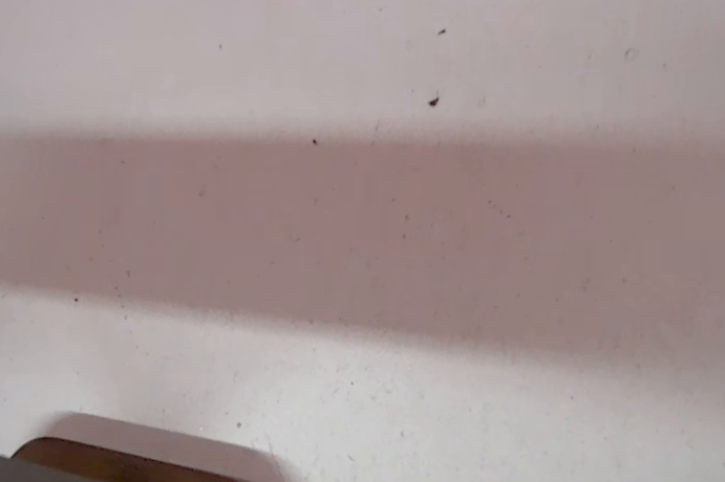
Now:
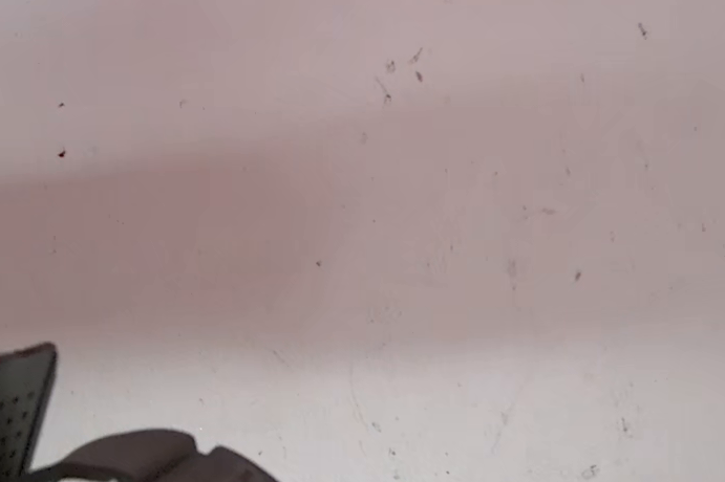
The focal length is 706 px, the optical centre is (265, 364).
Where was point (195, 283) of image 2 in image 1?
[606, 328]
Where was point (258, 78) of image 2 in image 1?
out of view
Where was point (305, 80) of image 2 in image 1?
out of view
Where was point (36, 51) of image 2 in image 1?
out of view
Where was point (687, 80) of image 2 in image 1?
out of view
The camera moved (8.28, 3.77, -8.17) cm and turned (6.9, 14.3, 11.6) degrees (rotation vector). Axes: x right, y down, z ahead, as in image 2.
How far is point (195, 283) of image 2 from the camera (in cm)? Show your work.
In image 1: (606, 328)
Lens distortion: small
Corrected for the turn = (606, 328) rotated by (-6.9, -14.3, -11.6) degrees = (404, 367)
Parallax in x = 404 - 195 = 209 px
Pixels from centre = 404 - 265 = 139 px
Depth = (focal length * move right - pixels from centre * move ahead) / parallax = (706 * 8.28 - 139 * (-8.17)) / 209 = (5845.68 - (-1135.63)) / 209 = 6981.31 / 209 = 33.4 cm
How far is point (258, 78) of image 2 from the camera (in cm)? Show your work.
In image 1: out of view, so can't triangulate
Estimated depth ~ 35.3 cm
